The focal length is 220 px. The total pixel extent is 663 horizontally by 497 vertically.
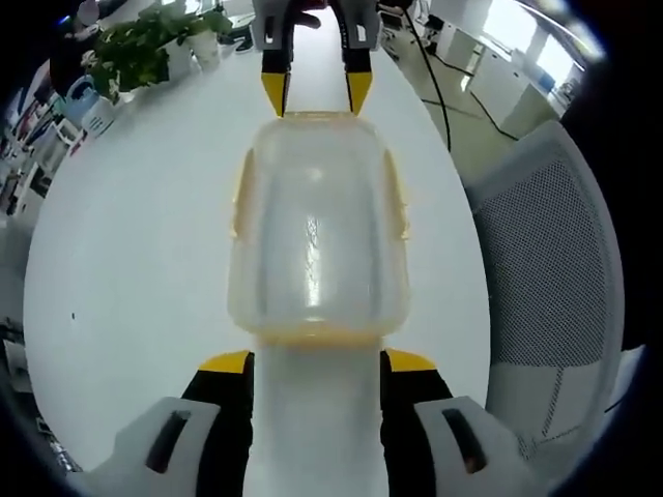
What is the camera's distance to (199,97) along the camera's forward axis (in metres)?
0.308

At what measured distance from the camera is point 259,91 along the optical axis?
30.2 centimetres

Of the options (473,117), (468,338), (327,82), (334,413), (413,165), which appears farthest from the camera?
(473,117)

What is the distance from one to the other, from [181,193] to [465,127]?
2184 mm

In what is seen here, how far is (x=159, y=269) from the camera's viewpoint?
0.652ft

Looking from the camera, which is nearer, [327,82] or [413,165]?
[413,165]

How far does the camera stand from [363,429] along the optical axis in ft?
0.506

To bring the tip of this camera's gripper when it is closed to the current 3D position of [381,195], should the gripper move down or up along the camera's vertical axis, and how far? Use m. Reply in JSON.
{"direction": "up", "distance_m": 0.112}

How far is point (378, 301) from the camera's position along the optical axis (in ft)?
0.644

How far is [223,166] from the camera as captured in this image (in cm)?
24.3

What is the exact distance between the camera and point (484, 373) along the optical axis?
0.552 ft

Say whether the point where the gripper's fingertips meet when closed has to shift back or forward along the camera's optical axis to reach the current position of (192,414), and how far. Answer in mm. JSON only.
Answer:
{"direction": "back", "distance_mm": 81}

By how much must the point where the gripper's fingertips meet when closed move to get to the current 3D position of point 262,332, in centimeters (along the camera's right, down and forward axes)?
(-5.6, 2.4, 5.9)

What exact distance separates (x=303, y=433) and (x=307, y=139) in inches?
13.05

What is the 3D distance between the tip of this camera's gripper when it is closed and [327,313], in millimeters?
68

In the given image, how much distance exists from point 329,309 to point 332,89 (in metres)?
0.348

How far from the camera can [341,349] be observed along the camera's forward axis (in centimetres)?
18.2

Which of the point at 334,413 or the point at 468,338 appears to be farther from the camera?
the point at 468,338

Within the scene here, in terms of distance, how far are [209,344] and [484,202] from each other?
366mm

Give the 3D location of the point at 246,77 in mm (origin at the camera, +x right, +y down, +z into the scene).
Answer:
(-168, -361, 327)

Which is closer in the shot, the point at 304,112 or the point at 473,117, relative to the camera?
the point at 304,112

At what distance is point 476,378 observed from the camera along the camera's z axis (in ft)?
0.548

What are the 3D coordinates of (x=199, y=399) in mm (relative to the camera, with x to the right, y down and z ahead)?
(-46, 53, 55)

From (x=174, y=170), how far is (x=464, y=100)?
2.724 m

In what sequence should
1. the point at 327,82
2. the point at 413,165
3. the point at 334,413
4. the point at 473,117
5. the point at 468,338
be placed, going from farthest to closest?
1. the point at 473,117
2. the point at 327,82
3. the point at 413,165
4. the point at 468,338
5. the point at 334,413

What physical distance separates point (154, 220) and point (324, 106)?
0.293m

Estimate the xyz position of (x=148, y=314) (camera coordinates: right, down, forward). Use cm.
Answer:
(-20.4, 7.3, 18.2)
